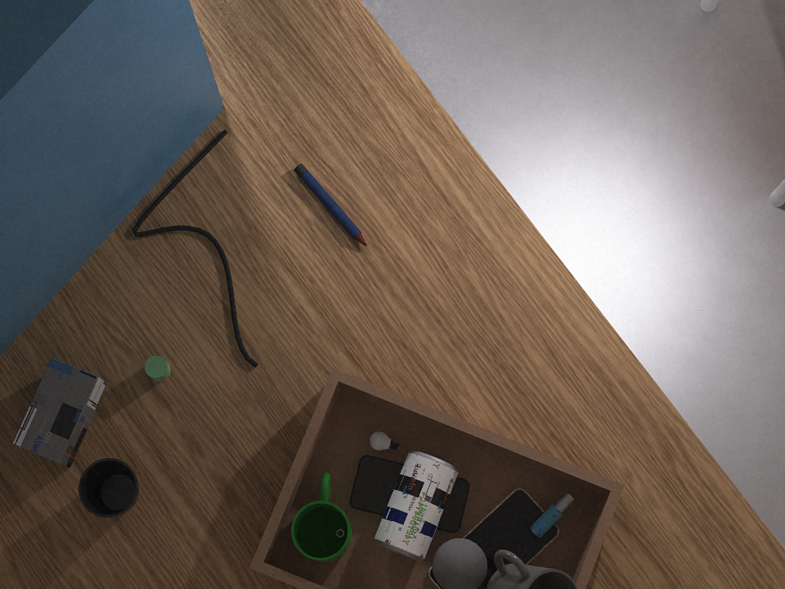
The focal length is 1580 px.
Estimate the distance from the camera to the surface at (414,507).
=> approximately 1.91 meters
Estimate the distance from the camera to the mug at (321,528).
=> approximately 1.96 meters
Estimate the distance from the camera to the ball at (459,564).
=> approximately 1.88 meters
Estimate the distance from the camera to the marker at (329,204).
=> approximately 2.03 meters
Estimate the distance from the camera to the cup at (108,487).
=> approximately 1.97 meters
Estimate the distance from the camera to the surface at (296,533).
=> approximately 1.94 meters
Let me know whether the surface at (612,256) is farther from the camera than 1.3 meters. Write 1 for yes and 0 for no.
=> 1
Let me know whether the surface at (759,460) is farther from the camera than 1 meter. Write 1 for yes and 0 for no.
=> 1
